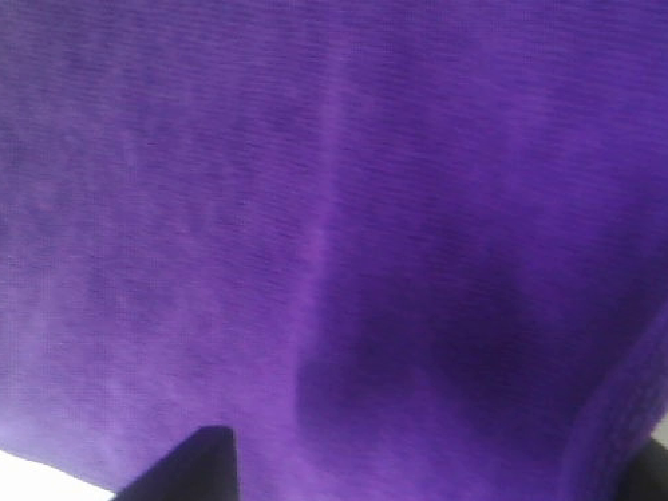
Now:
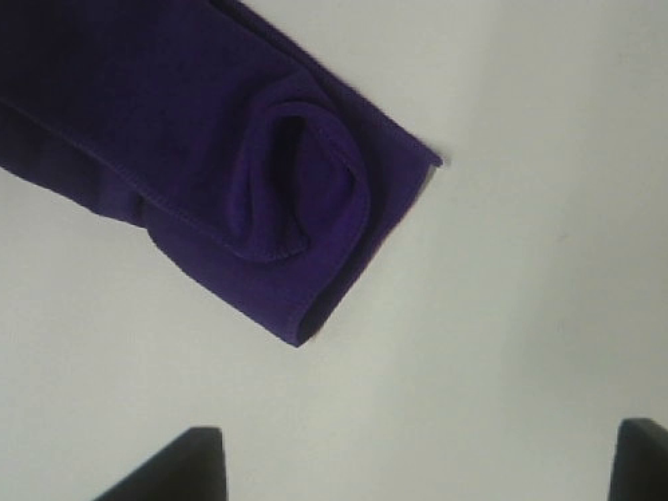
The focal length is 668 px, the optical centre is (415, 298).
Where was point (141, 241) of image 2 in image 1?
out of view
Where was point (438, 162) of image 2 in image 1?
out of view
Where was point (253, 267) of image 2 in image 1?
out of view
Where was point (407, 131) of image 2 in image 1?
out of view
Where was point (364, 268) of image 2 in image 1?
out of view
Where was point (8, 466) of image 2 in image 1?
out of view
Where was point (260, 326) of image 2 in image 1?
out of view
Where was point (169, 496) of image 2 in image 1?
on the gripper
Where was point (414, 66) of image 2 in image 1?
out of view
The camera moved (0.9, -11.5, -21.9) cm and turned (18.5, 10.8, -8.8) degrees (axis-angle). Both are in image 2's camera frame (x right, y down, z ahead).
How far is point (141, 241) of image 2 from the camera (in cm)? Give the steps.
Same point in image 1: out of view, so can't triangulate
Depth ≈ 33.6 cm
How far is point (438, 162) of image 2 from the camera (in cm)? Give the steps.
Same point in image 1: out of view, so can't triangulate
Depth ≈ 31.0 cm
